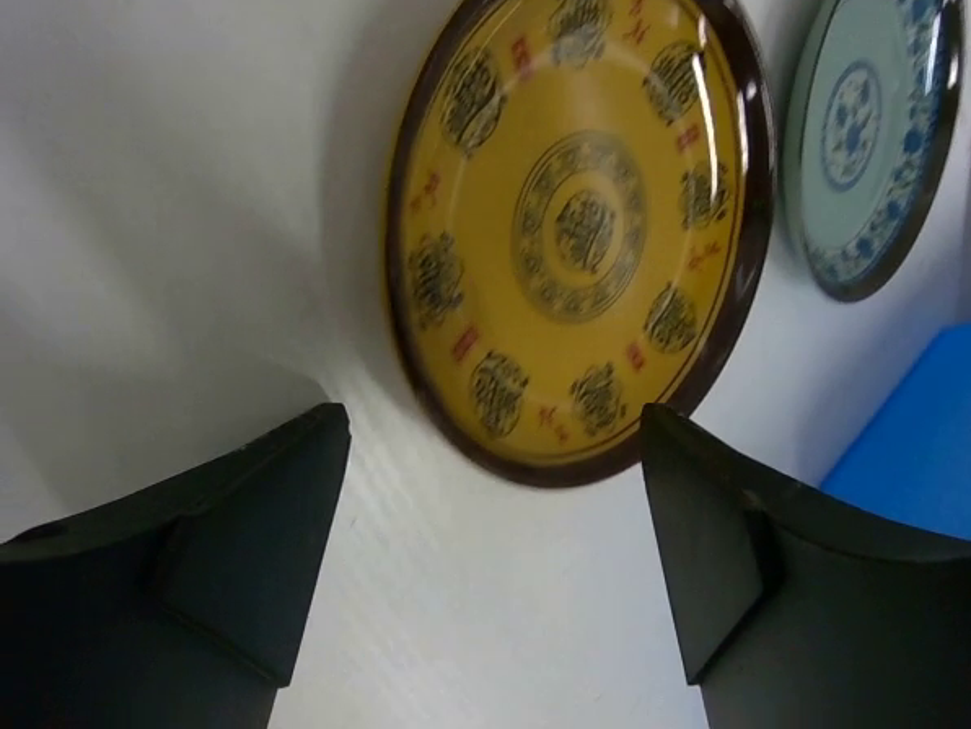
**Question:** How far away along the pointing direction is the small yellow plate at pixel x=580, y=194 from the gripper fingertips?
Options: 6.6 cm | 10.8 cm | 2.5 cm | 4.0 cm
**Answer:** 6.6 cm

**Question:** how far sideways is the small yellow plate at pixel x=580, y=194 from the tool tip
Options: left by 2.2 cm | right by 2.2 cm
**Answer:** right by 2.2 cm

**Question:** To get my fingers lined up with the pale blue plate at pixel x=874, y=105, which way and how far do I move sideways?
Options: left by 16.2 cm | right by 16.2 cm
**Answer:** right by 16.2 cm

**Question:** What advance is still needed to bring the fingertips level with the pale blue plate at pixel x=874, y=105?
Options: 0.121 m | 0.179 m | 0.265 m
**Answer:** 0.179 m

